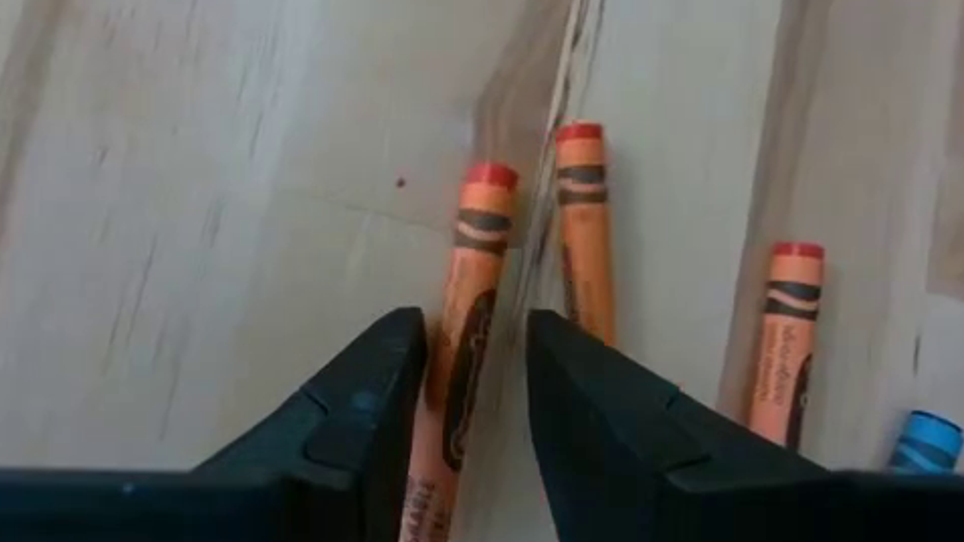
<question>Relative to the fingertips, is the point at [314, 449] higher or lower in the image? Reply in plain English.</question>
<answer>The point at [314, 449] is lower in the image.</answer>
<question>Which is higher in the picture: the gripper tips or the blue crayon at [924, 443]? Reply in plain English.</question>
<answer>In the picture, the gripper tips appear higher than the blue crayon at [924, 443].</answer>
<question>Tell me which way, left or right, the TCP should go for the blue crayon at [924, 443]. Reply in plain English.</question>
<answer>Going by the photo, right.</answer>
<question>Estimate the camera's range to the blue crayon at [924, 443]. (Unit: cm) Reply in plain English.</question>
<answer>That's 12 cm.</answer>
